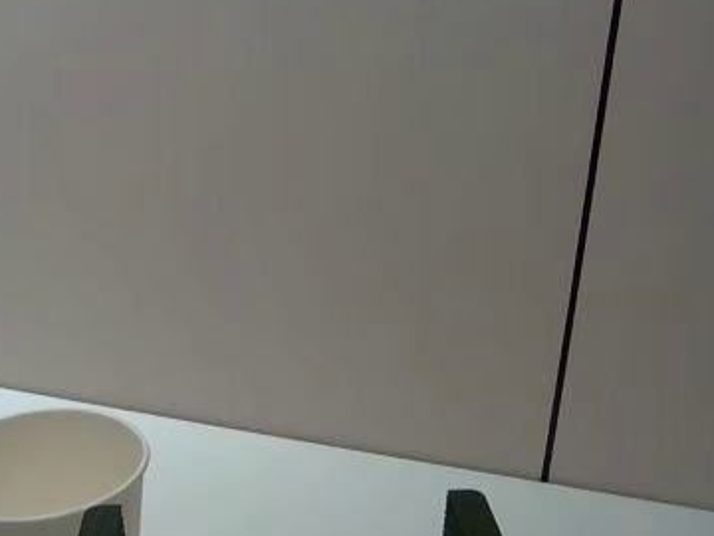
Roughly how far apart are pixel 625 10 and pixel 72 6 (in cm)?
32.9

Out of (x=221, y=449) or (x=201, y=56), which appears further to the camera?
(x=221, y=449)

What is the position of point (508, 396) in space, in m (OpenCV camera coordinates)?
(0.095, 0.082, 0.512)

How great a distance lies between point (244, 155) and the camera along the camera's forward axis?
49.8 centimetres

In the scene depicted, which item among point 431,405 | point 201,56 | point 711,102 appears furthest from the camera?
point 431,405

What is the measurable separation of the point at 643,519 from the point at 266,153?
1.058ft

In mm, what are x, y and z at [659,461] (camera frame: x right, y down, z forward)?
(186, 121, 505)

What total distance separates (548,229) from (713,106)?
0.10 metres

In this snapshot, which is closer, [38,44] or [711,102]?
[711,102]

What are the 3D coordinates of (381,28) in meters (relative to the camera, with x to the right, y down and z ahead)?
(0.013, -0.137, 0.458)

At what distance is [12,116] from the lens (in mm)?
521

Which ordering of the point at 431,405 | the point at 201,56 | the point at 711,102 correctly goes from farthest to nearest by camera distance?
the point at 431,405 → the point at 201,56 → the point at 711,102

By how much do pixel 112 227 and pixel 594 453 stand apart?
35.4cm

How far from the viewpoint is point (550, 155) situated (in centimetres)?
46.2

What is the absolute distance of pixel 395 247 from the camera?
49.8cm

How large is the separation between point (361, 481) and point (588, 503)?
142 mm

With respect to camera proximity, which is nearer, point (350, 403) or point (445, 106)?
point (445, 106)

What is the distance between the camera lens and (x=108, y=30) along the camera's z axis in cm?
49.0

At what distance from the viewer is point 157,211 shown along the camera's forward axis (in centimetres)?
52.2

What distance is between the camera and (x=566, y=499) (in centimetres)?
50.5

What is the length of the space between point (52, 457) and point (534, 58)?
0.33 m

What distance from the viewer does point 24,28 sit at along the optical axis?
19.66 inches

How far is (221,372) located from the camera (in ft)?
1.81
